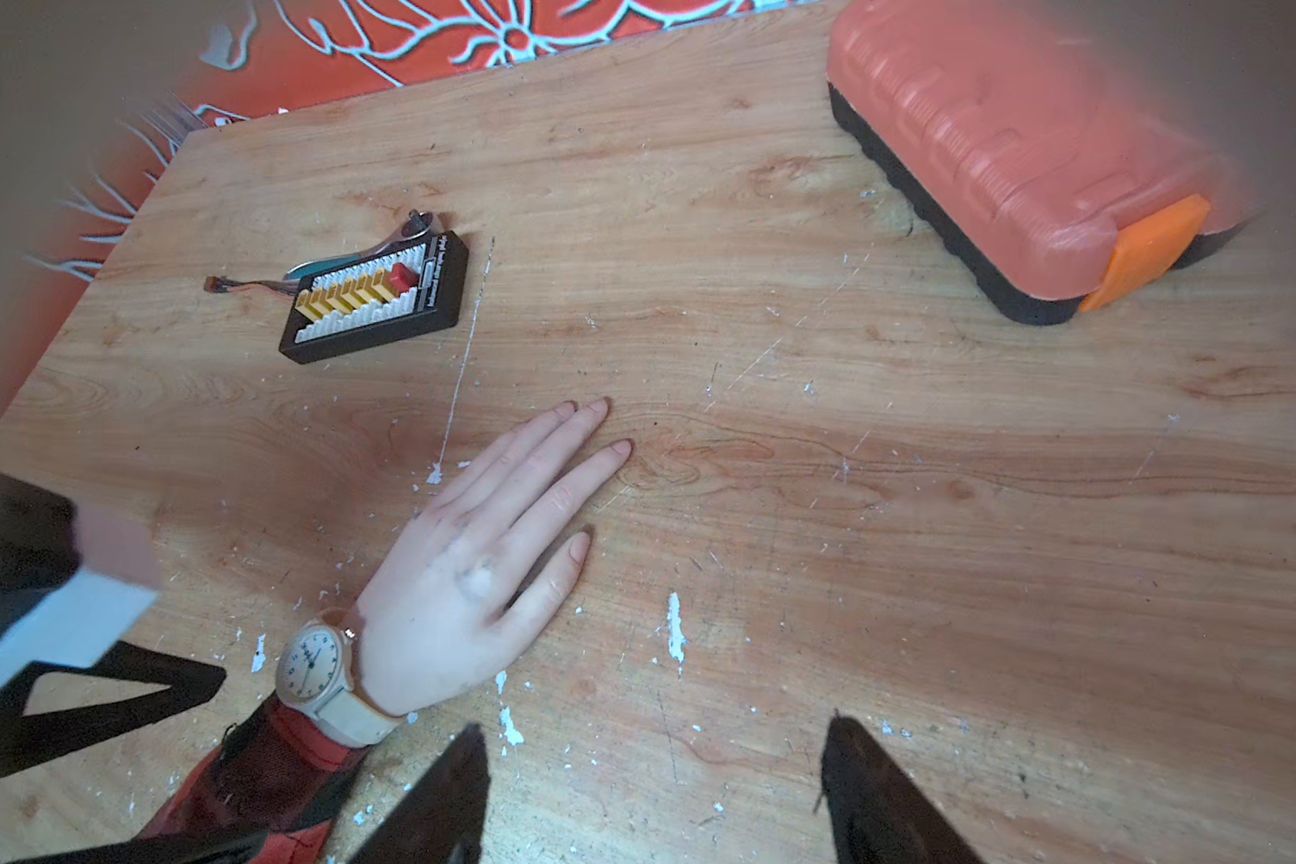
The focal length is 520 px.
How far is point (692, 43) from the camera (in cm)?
40.4
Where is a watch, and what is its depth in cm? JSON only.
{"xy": [313, 672], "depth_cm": 23.1}
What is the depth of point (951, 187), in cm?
23.3
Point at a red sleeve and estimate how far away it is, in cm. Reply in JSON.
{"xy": [277, 776], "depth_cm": 22.2}
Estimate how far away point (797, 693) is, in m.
0.21
